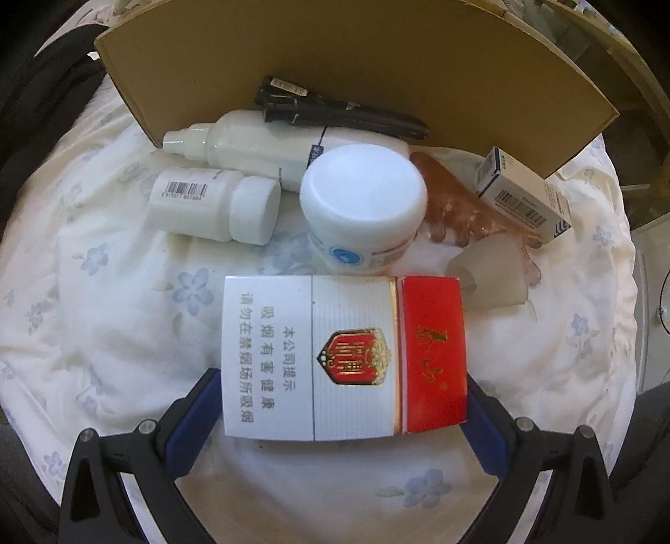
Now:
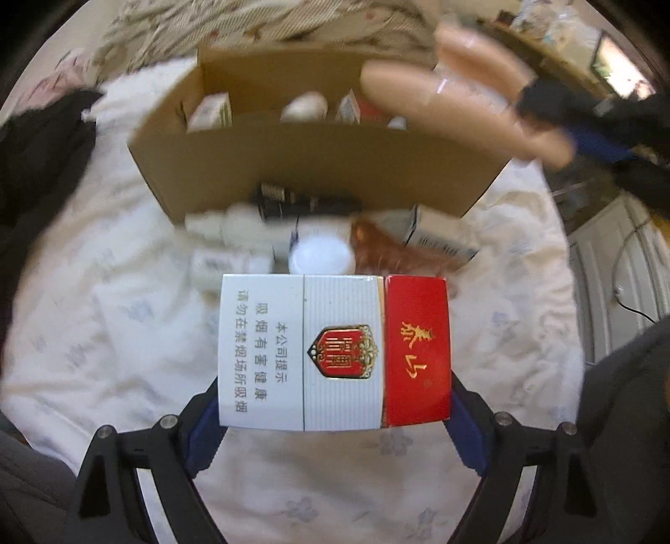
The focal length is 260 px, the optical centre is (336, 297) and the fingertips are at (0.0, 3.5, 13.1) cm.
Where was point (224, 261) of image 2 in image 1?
[199, 185]
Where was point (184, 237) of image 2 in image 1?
[162, 159]
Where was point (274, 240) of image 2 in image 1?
[283, 160]
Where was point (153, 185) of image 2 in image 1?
[128, 97]
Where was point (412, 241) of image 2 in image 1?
[488, 195]
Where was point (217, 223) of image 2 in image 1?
[201, 135]
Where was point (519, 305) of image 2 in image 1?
[600, 310]
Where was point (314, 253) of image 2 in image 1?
[344, 176]
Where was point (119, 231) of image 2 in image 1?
[97, 162]
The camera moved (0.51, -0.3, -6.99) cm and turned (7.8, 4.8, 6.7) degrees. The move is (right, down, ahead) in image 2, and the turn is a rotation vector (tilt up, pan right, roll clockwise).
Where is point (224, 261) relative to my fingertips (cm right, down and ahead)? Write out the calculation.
Match in image 1: (199, 185)
Lens distortion: too large to triangulate
Estimated depth ~ 16.3 cm
Right of the camera ~ -7.5 cm
Down from the camera ~ -2.4 cm
From the fingertips = (right, down, depth) - fingertips = (-7.5, -2.4, 16.3) - (0.0, 3.5, 13.1) = (-7.5, -5.9, 3.2) cm
If I closed now, would that point be between the fingertips? no
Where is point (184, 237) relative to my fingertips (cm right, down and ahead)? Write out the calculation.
Match in image 1: (162, 159)
Lens distortion: too large to triangulate
Estimated depth ~ 18.1 cm
Right of the camera ~ -12.3 cm
Down from the camera ~ -4.9 cm
From the fingertips = (right, down, depth) - fingertips = (-12.3, -4.9, 18.1) - (0.0, 3.5, 13.1) = (-12.3, -8.4, 5.0) cm
If I closed now, would that point be between the fingertips? no
